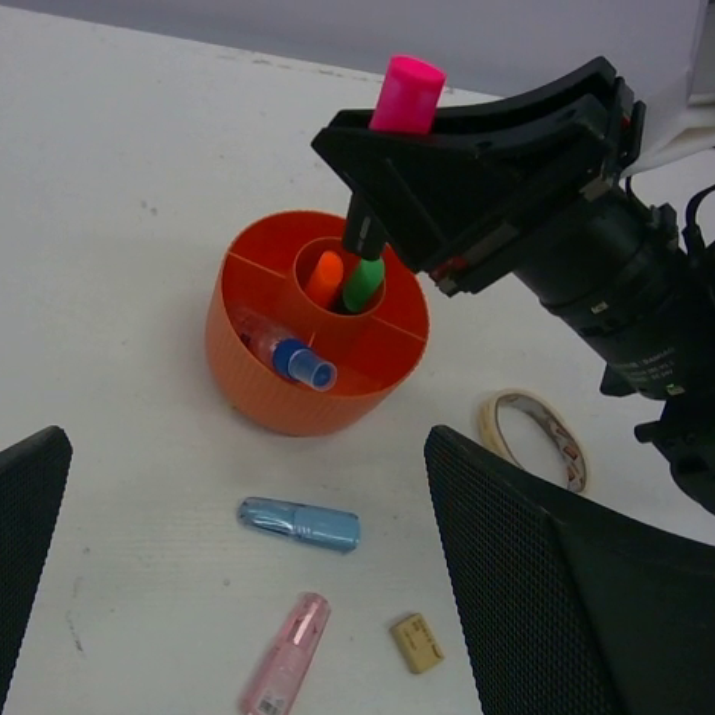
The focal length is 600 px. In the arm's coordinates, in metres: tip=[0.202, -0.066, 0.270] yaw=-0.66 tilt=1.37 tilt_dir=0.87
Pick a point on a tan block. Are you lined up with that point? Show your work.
Tan block: at (416, 642)
Spot straight below the gripper: (160, 613)
Error right in the picture ≈ 0.168 m
Error up in the picture ≈ -0.015 m
Picture right, in the arm's axes = (cos(yaw), sin(yaw)) = (cos(-0.66), sin(-0.66)) = (0.790, -0.613)
Picture up, in the arm's axes = (-sin(yaw), cos(yaw)) = (0.613, 0.790)
Move = error right × picture right + error up × picture up = 0.168 × (0.790, -0.613) + (-0.015) × (0.613, 0.790) = (0.124, -0.115) m
Goal = tip + move = (0.202, -0.066) + (0.124, -0.115) = (0.326, -0.181) m
Distance to move = √(0.124² + (-0.115)²) = 0.169 m
Lined up (within 0.02 m)? 0.169 ≥ 0.02, so no
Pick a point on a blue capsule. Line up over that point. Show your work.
Blue capsule: at (299, 525)
Spot straight below the gripper: (160, 613)
Error right in the picture ≈ 0.088 m
Error up in the picture ≈ 0.058 m
Picture right, in the arm's axes = (cos(yaw), sin(yaw)) = (cos(-0.66), sin(-0.66)) = (0.790, -0.613)
Picture up, in the arm's axes = (-sin(yaw), cos(yaw)) = (0.613, 0.790)
Move = error right × picture right + error up × picture up = 0.088 × (0.790, -0.613) + 0.058 × (0.613, 0.790) = (0.105, -0.008) m
Goal = tip + move = (0.202, -0.066) + (0.105, -0.008) = (0.307, -0.074) m
Distance to move = √(0.105² + (-0.008)²) = 0.105 m
Lined up to begin with (within 0.02 m)? 0.105 ≥ 0.02, so no
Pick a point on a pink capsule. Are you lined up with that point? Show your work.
Pink capsule: at (285, 660)
Spot straight below the gripper: (160, 613)
Error right in the picture ≈ 0.079 m
Error up in the picture ≈ -0.026 m
Picture right, in the arm's axes = (cos(yaw), sin(yaw)) = (cos(-0.66), sin(-0.66)) = (0.790, -0.613)
Picture up, in the arm's axes = (-sin(yaw), cos(yaw)) = (0.613, 0.790)
Move = error right × picture right + error up × picture up = 0.079 × (0.790, -0.613) + (-0.026) × (0.613, 0.790) = (0.046, -0.069) m
Goal = tip + move = (0.202, -0.066) + (0.046, -0.069) = (0.248, -0.135) m
Distance to move = √(0.046² + (-0.069)²) = 0.083 m
Lined up (within 0.02 m)? 0.083 ≥ 0.02, so no
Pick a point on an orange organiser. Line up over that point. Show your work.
Orange organiser: at (279, 381)
Spot straight below the gripper: (160, 613)
Error right in the picture ≈ 0.053 m
Error up in the picture ≈ 0.121 m
Picture right, in the arm's axes = (cos(yaw), sin(yaw)) = (cos(-0.66), sin(-0.66)) = (0.790, -0.613)
Picture up, in the arm's axes = (-sin(yaw), cos(yaw)) = (0.613, 0.790)
Move = error right × picture right + error up × picture up = 0.053 × (0.790, -0.613) + 0.121 × (0.613, 0.790) = (0.116, 0.063) m
Goal = tip + move = (0.202, -0.066) + (0.116, 0.063) = (0.318, -0.003) m
Distance to move = √(0.116² + 0.063²) = 0.132 m
Lined up to begin with (within 0.02 m)? 0.132 ≥ 0.02, so no
